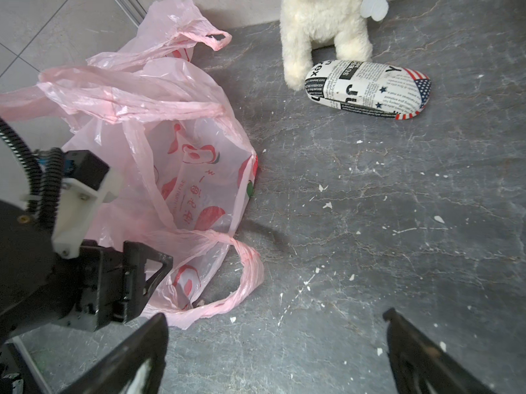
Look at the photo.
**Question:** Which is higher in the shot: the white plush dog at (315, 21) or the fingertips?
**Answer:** The white plush dog at (315, 21) is higher in the shot.

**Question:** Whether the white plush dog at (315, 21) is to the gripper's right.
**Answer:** Yes

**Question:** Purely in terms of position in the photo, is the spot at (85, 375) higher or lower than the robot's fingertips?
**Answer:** The spot at (85, 375) is lower in the photo.

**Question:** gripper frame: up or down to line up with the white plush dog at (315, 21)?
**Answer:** Move the gripper up.

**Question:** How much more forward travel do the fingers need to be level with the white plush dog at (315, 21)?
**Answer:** Something like 0.28 meters.

